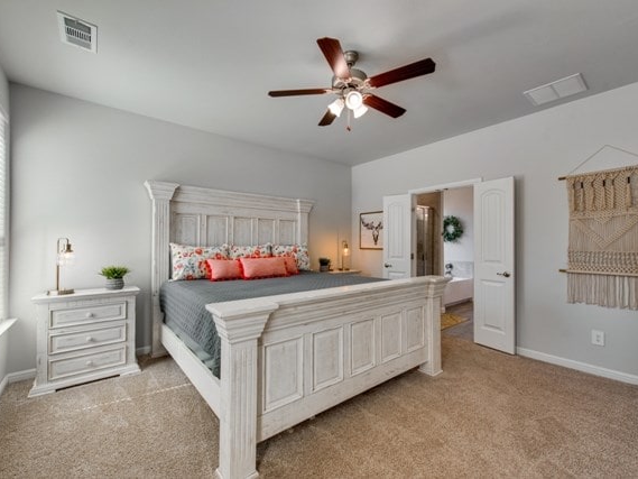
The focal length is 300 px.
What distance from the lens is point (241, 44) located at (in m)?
2.05

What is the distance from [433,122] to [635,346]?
9.09 ft

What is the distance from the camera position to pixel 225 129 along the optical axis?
3.57m

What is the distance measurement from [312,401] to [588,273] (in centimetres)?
282

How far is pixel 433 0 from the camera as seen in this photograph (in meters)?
1.67

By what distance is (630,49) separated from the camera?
6.97 feet

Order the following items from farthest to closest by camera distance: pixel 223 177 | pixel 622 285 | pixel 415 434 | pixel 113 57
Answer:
pixel 223 177
pixel 622 285
pixel 113 57
pixel 415 434

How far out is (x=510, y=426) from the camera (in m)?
1.94

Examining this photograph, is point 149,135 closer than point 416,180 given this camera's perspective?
Yes

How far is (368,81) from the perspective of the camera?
6.31 ft

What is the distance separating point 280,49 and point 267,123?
52.4 inches

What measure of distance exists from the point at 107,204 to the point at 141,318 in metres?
1.23

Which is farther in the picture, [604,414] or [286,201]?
[286,201]

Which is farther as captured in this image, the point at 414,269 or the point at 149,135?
the point at 414,269

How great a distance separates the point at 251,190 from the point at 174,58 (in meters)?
1.96

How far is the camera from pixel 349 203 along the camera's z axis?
524 cm

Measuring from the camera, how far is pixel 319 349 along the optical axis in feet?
6.08

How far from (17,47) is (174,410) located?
281 centimetres

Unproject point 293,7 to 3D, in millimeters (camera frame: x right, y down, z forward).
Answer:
(-151, -1345, 1722)

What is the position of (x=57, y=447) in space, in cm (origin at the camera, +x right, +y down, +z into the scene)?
(-152, 121, 173)

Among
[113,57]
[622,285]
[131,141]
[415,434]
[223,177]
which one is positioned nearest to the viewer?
[415,434]

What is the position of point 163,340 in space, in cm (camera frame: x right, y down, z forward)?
(-161, 104, 306)

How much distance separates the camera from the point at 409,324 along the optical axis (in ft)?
8.27
